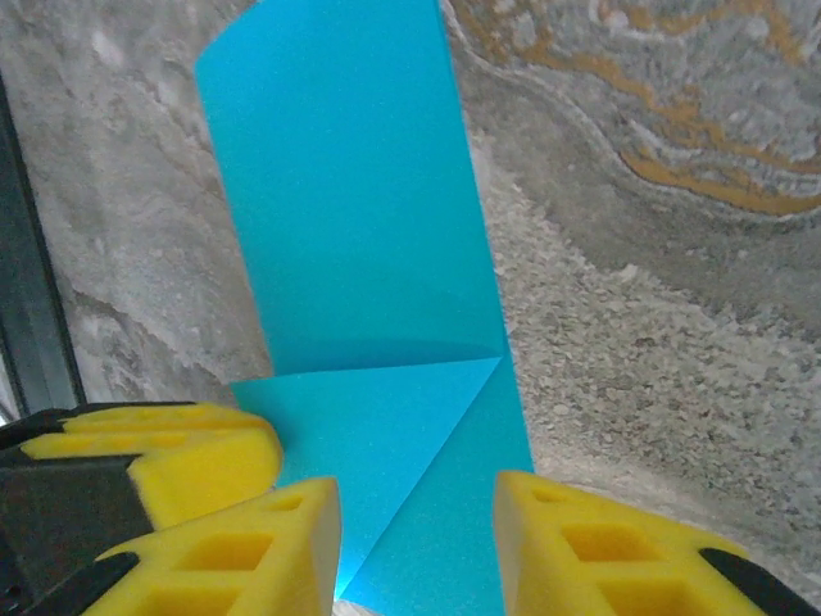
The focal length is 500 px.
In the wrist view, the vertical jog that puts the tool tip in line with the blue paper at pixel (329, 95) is 6.7 cm up.
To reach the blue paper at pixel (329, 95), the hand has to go left.
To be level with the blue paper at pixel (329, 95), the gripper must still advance 7.3 cm.
